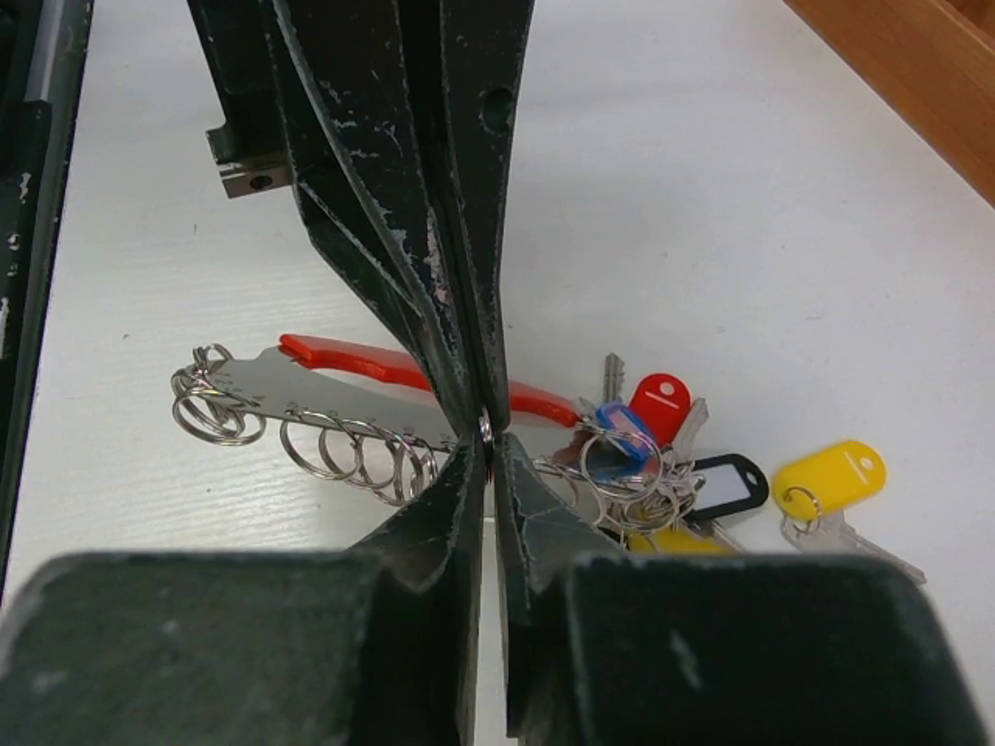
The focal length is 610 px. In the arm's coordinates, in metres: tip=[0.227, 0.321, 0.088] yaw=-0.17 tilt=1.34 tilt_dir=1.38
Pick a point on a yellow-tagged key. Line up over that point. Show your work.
Yellow-tagged key: at (844, 473)
Going straight down, the gripper lands at: (477, 517)
Offset right in the picture ≈ 0.141 m
Offset up in the picture ≈ 0.016 m
Picture right, in the arm's axes = (cos(yaw), sin(yaw)) = (cos(-0.17), sin(-0.17)) = (0.986, -0.169)
Picture up, in the arm's axes = (-sin(yaw), cos(yaw)) = (0.169, 0.986)
Move = offset right × picture right + offset up × picture up = 0.141 × (0.986, -0.169) + 0.016 × (0.169, 0.986) = (0.142, -0.008) m
New position = tip + move = (0.227, 0.321) + (0.142, -0.008) = (0.369, 0.313) m
Length of the move = √(0.142² + (-0.008)²) = 0.142 m
Already lined up (within 0.02 m)? 0.142 ≥ 0.02, so no
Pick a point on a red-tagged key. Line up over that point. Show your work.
Red-tagged key: at (661, 403)
Going straight down, the gripper lands at: (477, 517)
Offset right in the picture ≈ 0.073 m
Offset up in the picture ≈ 0.044 m
Picture right, in the arm's axes = (cos(yaw), sin(yaw)) = (cos(-0.17), sin(-0.17)) = (0.986, -0.169)
Picture up, in the arm's axes = (-sin(yaw), cos(yaw)) = (0.169, 0.986)
Move = offset right × picture right + offset up × picture up = 0.073 × (0.986, -0.169) + 0.044 × (0.169, 0.986) = (0.079, 0.031) m
New position = tip + move = (0.227, 0.321) + (0.079, 0.031) = (0.306, 0.352) m
Length of the move = √(0.079² + 0.031²) = 0.085 m
Already lined up (within 0.02 m)? 0.085 ≥ 0.02, so no
